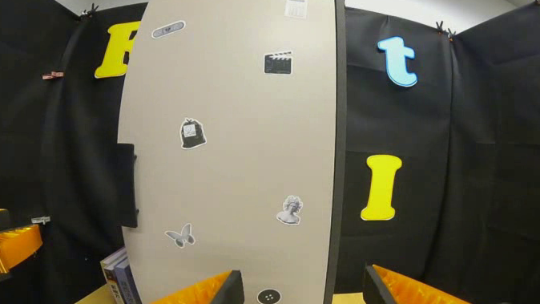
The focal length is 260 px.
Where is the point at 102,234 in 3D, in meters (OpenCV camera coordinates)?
(-0.728, 0.387, 0.892)

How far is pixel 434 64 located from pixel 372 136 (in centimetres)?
51.2

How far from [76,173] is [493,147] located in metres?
1.637

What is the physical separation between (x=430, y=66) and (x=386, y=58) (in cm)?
22.9

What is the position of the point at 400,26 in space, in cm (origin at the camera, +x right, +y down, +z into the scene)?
(58.2, -67.0, 96.3)

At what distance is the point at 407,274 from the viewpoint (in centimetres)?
96.8

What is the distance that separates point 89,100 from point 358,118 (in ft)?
3.697

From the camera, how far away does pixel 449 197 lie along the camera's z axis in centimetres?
89.7

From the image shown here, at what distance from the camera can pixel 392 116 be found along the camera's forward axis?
3.110 ft

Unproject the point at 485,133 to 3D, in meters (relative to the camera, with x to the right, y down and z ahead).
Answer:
(0.808, -0.085, 0.732)

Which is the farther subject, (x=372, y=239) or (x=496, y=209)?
(x=372, y=239)

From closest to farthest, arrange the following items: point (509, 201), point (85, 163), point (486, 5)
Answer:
point (509, 201)
point (85, 163)
point (486, 5)

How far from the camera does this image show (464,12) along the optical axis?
100.1cm

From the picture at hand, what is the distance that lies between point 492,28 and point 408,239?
110.6 centimetres

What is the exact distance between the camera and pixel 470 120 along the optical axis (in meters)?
0.818

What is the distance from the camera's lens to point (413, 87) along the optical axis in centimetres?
94.3

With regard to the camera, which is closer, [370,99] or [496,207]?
[496,207]

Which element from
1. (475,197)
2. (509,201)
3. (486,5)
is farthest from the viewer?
(486,5)

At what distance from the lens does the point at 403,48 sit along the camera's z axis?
94.6cm

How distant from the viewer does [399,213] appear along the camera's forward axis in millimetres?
958

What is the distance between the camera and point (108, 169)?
2.996ft

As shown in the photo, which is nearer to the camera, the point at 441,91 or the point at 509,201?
the point at 509,201

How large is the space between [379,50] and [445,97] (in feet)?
1.242
